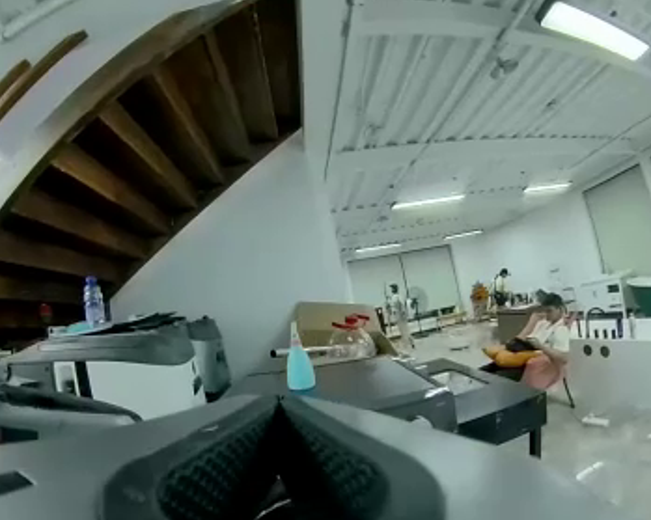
Input: Any bottle in view? (Y/N)
Output: Y
Input: Judging by depth only, is the surface at (273, 41) nearer to the viewer than the surface at (482, 51)? (Y/N)
Output: Y
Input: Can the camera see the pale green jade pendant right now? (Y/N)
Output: N
